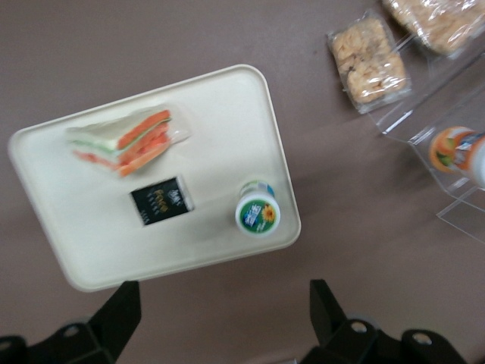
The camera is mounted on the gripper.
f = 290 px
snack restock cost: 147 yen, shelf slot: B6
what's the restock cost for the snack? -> 147 yen
Could a parallel gripper set to 0.5m close around the tray seen at (76, 251)? Yes or no? -> yes
What would the tray seen at (76, 251) measure tip to tip? -> 0.39m
Give the depth of the tray seen at (76, 251) relative to the camera. -> 0.46m
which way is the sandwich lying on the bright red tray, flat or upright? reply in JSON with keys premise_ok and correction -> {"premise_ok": false, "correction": "the tray under the sandwich is white, not bright red"}
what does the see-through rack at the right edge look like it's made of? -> clear plastic, probably acrylic
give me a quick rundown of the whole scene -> A pale tray on a brownish-grey surface holds a wrapped sandwich wedge, a small black packet and a little bottle with a green top. To the right are wrapped snack packs and an orange-topped bottle by a transparent rack. Two black gripper fingers show at the bottom.
